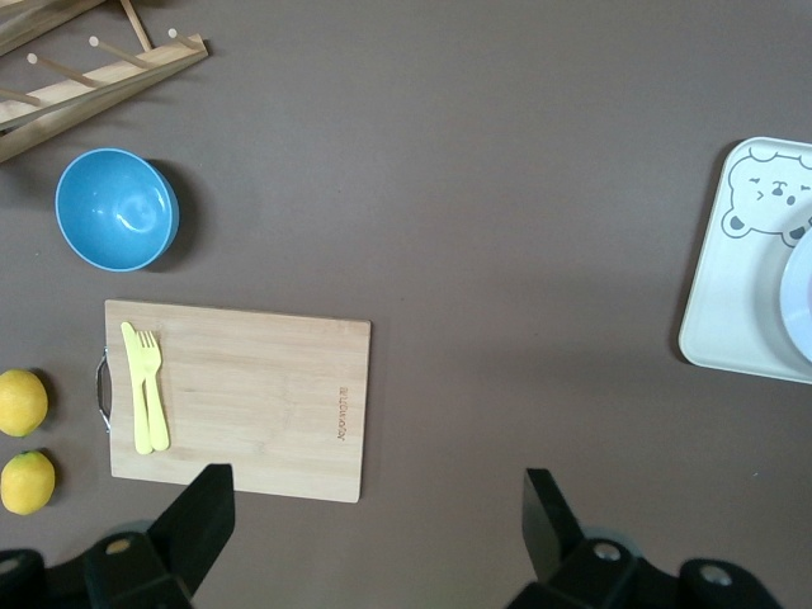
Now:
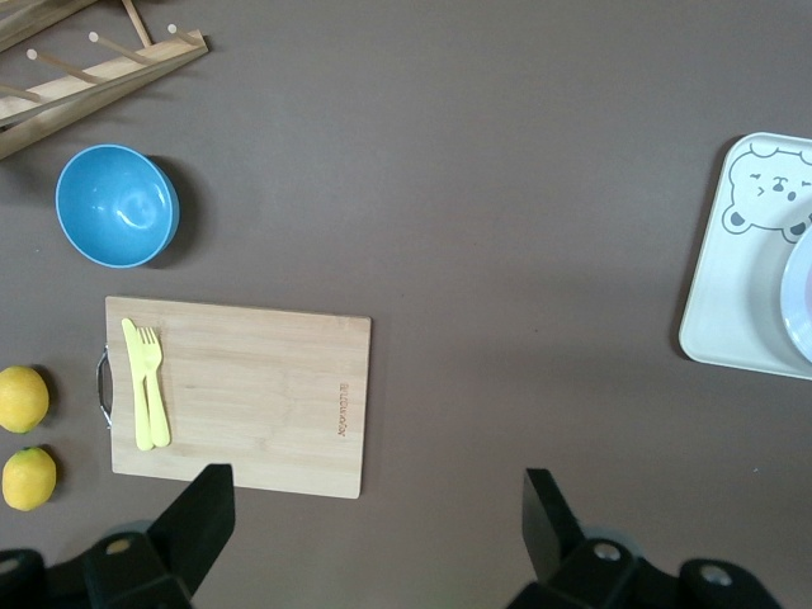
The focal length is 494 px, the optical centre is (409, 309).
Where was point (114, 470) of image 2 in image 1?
[113, 473]
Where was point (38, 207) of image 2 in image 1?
[38, 210]
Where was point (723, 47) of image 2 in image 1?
[722, 52]
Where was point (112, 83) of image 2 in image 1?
[112, 87]
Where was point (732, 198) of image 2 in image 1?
[732, 202]
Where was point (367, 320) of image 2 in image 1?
[366, 323]
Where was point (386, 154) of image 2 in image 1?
[386, 158]
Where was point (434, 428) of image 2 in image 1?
[434, 432]
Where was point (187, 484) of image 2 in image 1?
[186, 485]
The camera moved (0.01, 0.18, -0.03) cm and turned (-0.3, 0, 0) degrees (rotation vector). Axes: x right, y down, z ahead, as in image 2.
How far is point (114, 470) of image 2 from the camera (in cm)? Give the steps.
Same point in image 1: (113, 473)
Lens distortion: small
Corrected for the turn = (113, 473) rotated by (0.3, 0, 0) degrees = (114, 470)
Parallax in x = 114 - 114 = 0 px, too small to triangulate
Depth ~ 64.5 cm
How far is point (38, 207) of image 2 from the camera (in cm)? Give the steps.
Same point in image 1: (38, 210)
Lens distortion: small
Corrected for the turn = (38, 210) rotated by (0.3, 0, 0) degrees = (38, 207)
Parallax in x = 38 - 38 = 0 px, too small to triangulate
Depth ~ 59.8 cm
